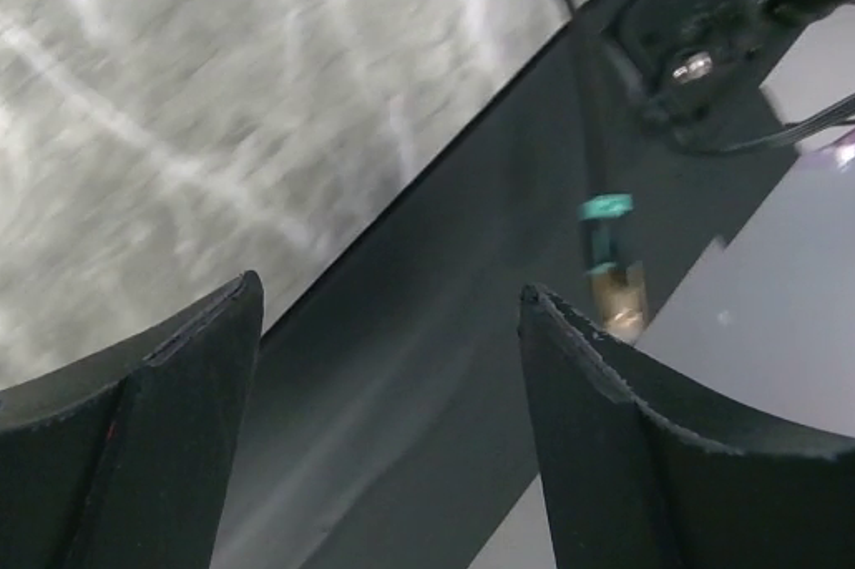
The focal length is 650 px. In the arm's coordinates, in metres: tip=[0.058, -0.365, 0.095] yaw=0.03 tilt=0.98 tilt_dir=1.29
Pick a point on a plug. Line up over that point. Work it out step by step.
Plug: at (610, 261)
Going straight down, the gripper lands at: (302, 277)
Gap right in the picture: about 0.079 m
Gap up in the picture: about 0.008 m
Picture right, in the arm's axes = (cos(yaw), sin(yaw)) = (cos(0.03), sin(0.03)) = (1.000, 0.030)
Picture up, in the arm's axes = (-sin(yaw), cos(yaw)) = (-0.030, 1.000)
Move = gap right * picture right + gap up * picture up = 0.079 * (1.000, 0.030) + 0.008 * (-0.030, 1.000) = (0.079, 0.010) m
Target = tip + move = (0.058, -0.365) + (0.079, 0.010) = (0.137, -0.355) m
Length of the move = sqrt(0.079^2 + 0.010^2) = 0.080 m
Lined up before moving (within 0.02 m)? 0.080 >= 0.02, so no
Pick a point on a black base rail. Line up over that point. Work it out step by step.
Black base rail: at (434, 380)
Going straight down, the gripper lands at: (302, 277)
Gap right in the picture: about 0.049 m
Gap up in the picture: about -0.038 m
Picture right, in the arm's axes = (cos(yaw), sin(yaw)) = (cos(0.03), sin(0.03)) = (1.000, 0.030)
Picture up, in the arm's axes = (-sin(yaw), cos(yaw)) = (-0.030, 1.000)
Move = gap right * picture right + gap up * picture up = 0.049 * (1.000, 0.030) + (-0.038) * (-0.030, 1.000) = (0.050, -0.037) m
Target = tip + move = (0.058, -0.365) + (0.050, -0.037) = (0.108, -0.402) m
Length of the move = sqrt(0.050^2 + (-0.037)^2) = 0.062 m
Lined up before moving (within 0.02 m)? 0.062 >= 0.02, so no
